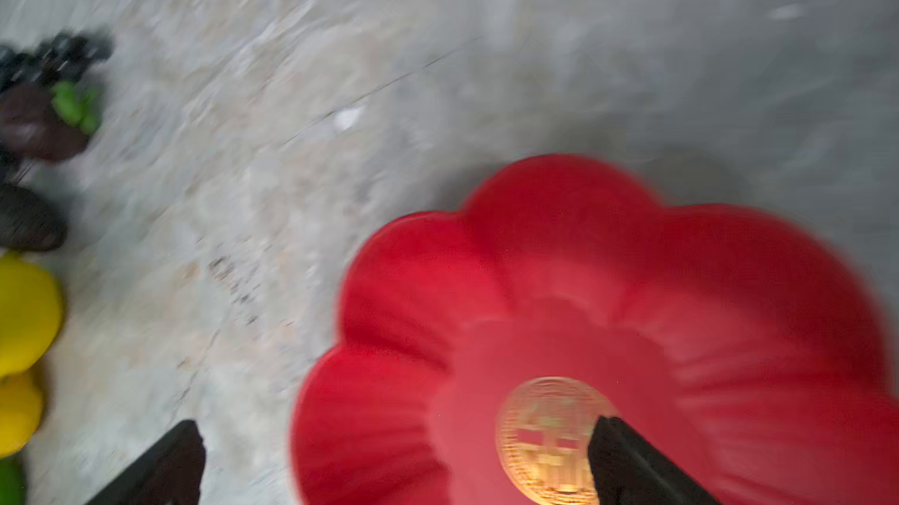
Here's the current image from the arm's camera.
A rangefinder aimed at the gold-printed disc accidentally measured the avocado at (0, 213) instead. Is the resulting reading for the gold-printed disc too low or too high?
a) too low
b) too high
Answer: b)
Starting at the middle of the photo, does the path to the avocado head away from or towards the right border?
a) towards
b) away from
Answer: b)
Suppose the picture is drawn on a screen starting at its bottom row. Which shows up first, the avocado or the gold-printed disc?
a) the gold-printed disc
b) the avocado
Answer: a)
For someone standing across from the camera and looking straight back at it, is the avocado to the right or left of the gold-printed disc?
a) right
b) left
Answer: a)
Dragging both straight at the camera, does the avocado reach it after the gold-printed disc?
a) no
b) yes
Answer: b)
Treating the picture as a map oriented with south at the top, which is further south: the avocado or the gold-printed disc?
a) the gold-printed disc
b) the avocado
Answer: b)
